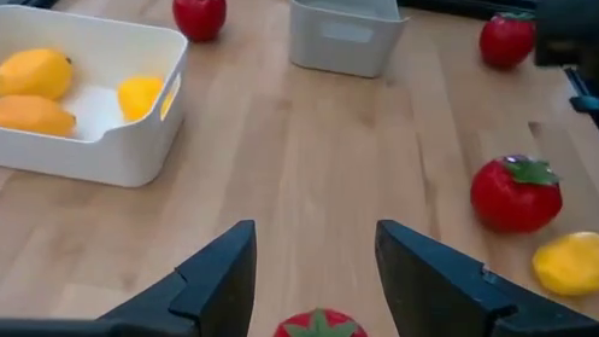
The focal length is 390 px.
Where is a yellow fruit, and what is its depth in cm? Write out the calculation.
Position in the image: (579, 261)
Opposite edges: (569, 234), (588, 293)
Size in pixels = √((588 - 569)² + (293 - 234)²) = 62 px
Physical size ≈ 4.5 cm
Distance = focal length · physical size / size in pixels = 390 · 4.5 / 62 = 28.3 cm
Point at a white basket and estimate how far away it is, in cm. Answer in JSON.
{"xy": [112, 154], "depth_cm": 30.7}
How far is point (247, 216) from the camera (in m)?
0.340
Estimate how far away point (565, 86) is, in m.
0.527
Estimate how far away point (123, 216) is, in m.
0.326
